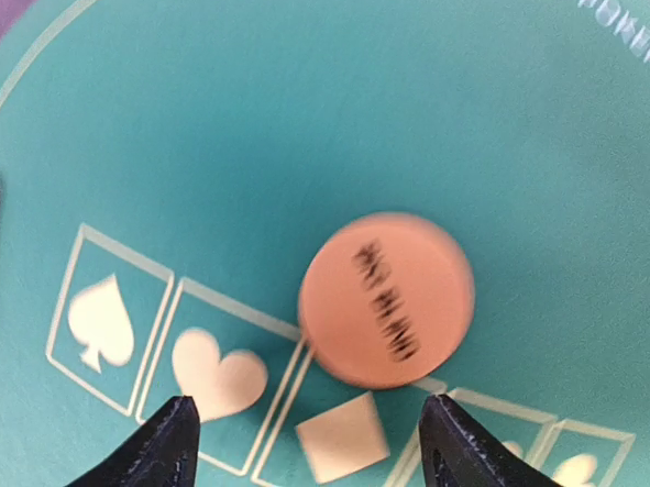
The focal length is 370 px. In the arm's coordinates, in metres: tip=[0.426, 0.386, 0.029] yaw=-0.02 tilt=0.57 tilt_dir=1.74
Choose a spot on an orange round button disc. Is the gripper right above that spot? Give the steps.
Orange round button disc: at (387, 302)
Where the gripper would land: (314, 406)
Offset right in the image ≈ 0.021 m
Offset up in the image ≈ 0.032 m
Image right, in the arm's axes = (cos(yaw), sin(yaw)) = (cos(-0.02), sin(-0.02)) = (1.000, -0.020)
Image up, in the arm's axes = (-sin(yaw), cos(yaw)) = (0.020, 1.000)
Move = offset right × image right + offset up × image up = 0.021 × (1.000, -0.020) + 0.032 × (0.020, 1.000) = (0.022, 0.032) m
New position = tip + move = (0.426, 0.386) + (0.022, 0.032) = (0.448, 0.418) m
Distance to move = √(0.022² + 0.032²) = 0.039 m
Lined up (within 0.02 m)? 0.039 ≥ 0.02, so no
